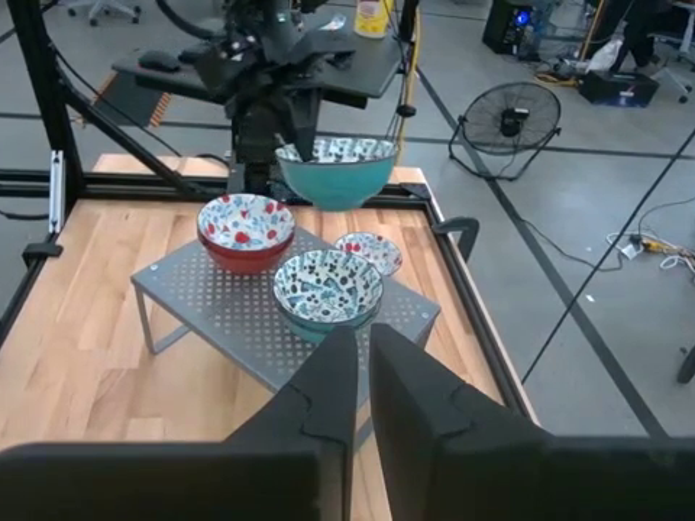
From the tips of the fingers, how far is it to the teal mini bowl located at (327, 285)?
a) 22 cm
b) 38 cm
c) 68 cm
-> b
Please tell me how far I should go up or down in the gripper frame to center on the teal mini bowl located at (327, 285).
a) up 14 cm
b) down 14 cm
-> b
